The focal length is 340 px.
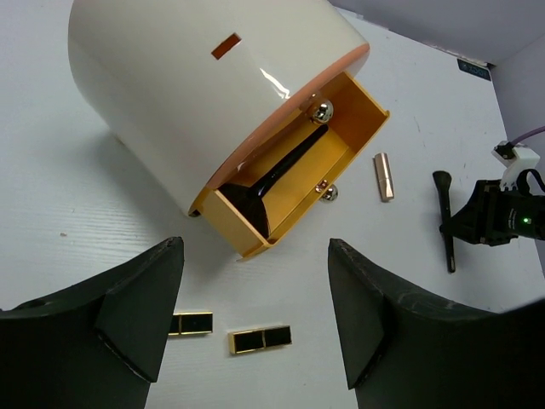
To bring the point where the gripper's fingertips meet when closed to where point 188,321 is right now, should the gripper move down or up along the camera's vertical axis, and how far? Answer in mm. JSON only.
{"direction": "down", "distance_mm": 111}

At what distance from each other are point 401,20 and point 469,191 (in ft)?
1.298

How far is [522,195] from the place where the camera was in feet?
1.534

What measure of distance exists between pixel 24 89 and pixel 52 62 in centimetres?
5.1

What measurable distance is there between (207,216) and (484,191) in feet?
1.386

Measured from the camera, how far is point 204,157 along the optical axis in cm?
25.0

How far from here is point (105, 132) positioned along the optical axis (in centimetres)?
42.0

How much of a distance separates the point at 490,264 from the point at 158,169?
0.616 m

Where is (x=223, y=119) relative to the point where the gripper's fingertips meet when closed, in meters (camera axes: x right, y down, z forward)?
(-0.024, -0.078, 0.083)

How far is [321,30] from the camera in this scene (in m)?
0.250

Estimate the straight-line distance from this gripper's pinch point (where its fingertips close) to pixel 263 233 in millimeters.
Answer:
152

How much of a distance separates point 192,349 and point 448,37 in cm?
84.7

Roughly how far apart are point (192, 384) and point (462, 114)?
736 millimetres

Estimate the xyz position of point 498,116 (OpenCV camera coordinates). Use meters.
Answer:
(0.544, -0.214, 0.773)

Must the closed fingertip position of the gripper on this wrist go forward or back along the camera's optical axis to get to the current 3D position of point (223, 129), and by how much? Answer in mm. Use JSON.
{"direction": "forward", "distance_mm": 85}

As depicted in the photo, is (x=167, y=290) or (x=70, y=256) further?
(x=70, y=256)

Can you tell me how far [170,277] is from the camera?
0.132m

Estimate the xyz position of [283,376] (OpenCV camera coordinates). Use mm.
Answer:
(22, 211, 416)

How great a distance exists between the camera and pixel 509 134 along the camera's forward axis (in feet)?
2.649

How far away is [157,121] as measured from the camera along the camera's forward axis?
0.263m

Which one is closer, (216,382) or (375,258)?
(216,382)

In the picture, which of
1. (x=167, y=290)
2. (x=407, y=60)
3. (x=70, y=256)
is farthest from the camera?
(x=407, y=60)

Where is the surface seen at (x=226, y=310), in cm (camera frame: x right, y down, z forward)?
(-4.9, 12.7, 41.3)

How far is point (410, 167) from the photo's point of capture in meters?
0.609

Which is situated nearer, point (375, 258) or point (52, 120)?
point (52, 120)

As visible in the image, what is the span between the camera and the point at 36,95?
0.401 metres

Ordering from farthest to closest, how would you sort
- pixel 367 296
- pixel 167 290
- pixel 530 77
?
pixel 530 77 > pixel 167 290 > pixel 367 296
